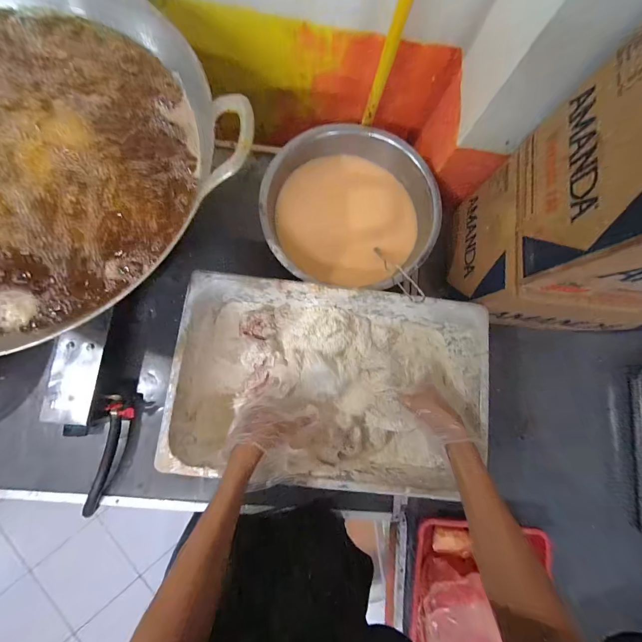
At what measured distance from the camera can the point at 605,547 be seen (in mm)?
684

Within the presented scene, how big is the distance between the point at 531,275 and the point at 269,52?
653mm

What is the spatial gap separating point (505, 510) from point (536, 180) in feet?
1.503

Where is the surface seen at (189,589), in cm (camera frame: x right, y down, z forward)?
(-13.6, 28.0, 31.9)

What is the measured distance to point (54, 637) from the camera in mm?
1212

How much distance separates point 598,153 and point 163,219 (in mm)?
542

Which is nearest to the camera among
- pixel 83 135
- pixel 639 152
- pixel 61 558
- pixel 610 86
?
pixel 639 152

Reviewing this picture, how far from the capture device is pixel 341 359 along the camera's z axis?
582mm

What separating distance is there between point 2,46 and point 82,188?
9.74 inches

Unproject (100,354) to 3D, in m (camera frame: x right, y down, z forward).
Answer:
(-0.408, 0.062, 0.565)

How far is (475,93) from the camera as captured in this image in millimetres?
513

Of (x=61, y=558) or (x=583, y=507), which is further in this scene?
(x=61, y=558)

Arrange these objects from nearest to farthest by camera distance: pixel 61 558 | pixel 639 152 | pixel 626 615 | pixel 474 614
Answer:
pixel 639 152
pixel 474 614
pixel 626 615
pixel 61 558

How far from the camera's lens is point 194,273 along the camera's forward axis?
20.75 inches

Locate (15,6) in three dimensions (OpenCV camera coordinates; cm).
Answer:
(-45.3, -46.6, 45.4)

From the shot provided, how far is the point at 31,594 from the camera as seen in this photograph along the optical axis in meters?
1.226

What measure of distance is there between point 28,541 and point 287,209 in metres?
1.728

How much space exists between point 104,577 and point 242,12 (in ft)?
6.512

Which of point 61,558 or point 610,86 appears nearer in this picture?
point 610,86

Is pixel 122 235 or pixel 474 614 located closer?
pixel 122 235

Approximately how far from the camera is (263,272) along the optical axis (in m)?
0.756

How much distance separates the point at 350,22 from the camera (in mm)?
563

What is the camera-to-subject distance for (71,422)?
540 mm
